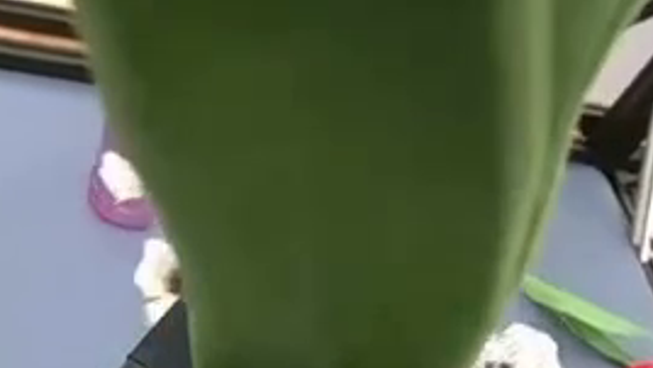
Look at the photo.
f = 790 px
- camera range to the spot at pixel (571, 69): 62 mm
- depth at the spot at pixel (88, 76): 648 mm
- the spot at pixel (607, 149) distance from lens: 816 mm
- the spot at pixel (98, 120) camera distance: 626 mm
